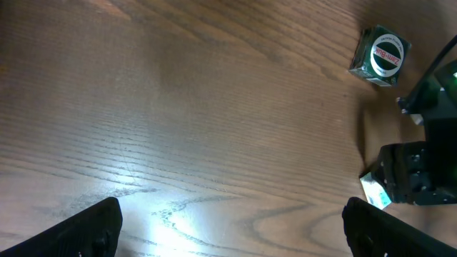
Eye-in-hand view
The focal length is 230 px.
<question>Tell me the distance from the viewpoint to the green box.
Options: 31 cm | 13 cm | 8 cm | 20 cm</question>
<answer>31 cm</answer>
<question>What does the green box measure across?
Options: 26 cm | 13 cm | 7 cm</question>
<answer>7 cm</answer>
